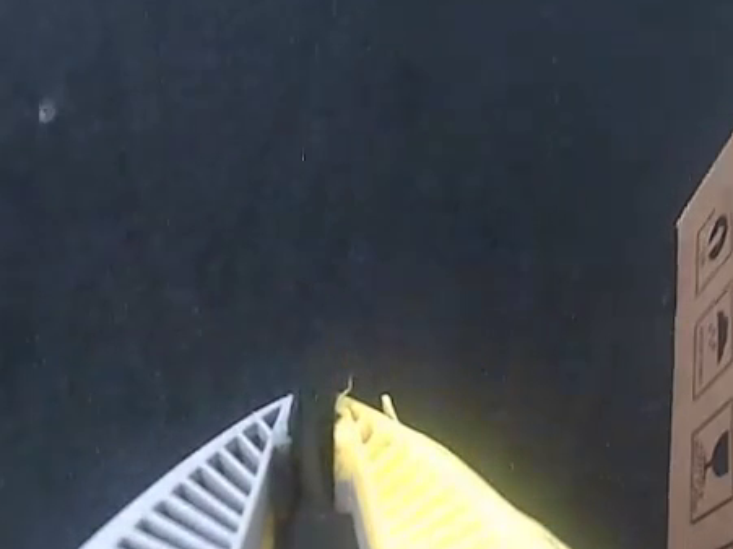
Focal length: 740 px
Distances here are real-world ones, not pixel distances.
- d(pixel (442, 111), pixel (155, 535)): 7.3 inches
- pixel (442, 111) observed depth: 9.9 inches
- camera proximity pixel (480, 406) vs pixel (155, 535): pixel (155, 535)
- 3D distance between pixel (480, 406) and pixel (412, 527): 3.9 inches
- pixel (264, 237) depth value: 8.7 inches
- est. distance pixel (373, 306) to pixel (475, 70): 4.0 inches
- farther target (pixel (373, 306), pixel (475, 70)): pixel (475, 70)
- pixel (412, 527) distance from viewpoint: 3.9 inches
